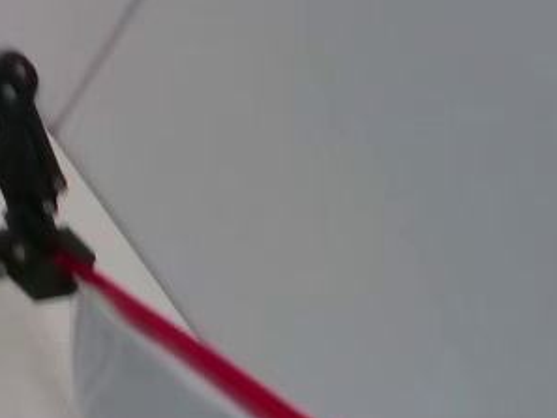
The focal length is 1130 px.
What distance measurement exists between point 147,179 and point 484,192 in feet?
0.672

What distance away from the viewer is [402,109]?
1.676ft

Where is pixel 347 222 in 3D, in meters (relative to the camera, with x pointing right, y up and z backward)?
(0.032, -0.006, -0.529)

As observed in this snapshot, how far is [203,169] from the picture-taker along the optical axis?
587 millimetres

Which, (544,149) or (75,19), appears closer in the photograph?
(544,149)

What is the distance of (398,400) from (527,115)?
140mm

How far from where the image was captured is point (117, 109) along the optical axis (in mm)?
628

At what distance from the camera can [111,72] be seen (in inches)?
24.76

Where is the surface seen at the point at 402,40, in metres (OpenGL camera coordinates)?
(0.056, 0.076, -0.512)

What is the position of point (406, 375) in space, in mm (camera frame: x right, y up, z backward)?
(58, -76, -509)

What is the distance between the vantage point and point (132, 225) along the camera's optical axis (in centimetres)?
62.0

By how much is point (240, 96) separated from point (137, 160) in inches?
3.15

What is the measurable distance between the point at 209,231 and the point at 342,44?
122 millimetres

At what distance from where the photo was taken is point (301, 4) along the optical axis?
548 mm

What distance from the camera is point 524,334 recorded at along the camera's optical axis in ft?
1.555

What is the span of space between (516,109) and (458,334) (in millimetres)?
100

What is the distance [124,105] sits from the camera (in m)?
0.625

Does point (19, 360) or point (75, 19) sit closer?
point (19, 360)

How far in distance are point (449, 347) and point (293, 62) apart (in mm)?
158

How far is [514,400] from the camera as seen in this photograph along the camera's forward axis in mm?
477
